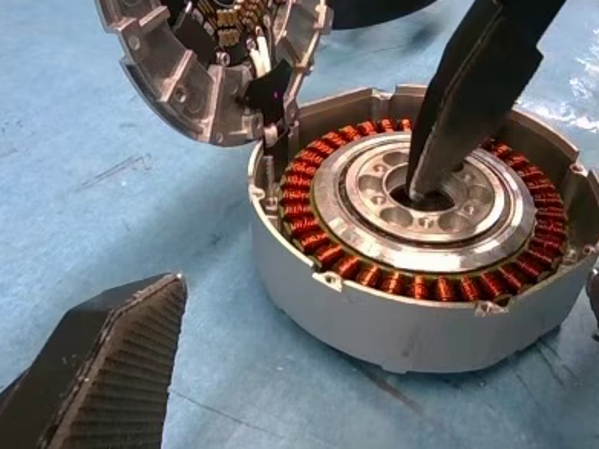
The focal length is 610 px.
- From where this photo was taken, how far away is the motor housing at pixel (429, 259)? [inches]
- 5.6in
- what depth is the spot at (376, 331) at
[inches]
- 5.2in
- Depth order question: does the spot at (305, 49) come after the spot at (98, 334) going away from the camera? (Y/N)
- Y
- which one closer to camera, the spot at (290, 65) or the spot at (458, 435)?
- the spot at (458, 435)
